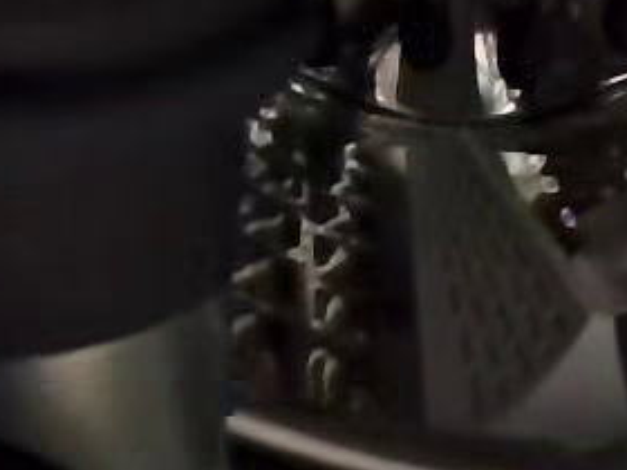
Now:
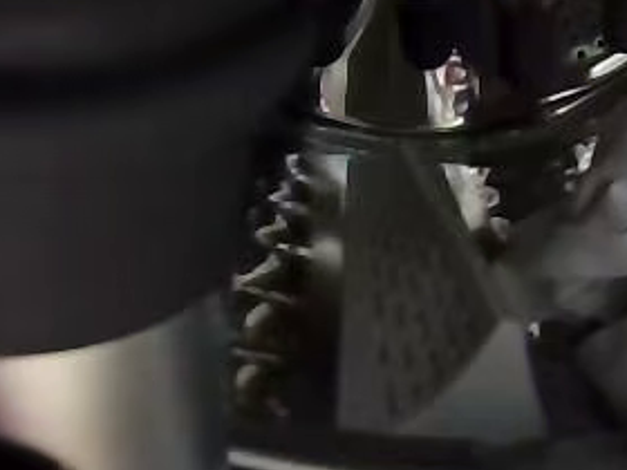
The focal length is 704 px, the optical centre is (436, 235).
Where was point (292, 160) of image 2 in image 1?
[349, 150]
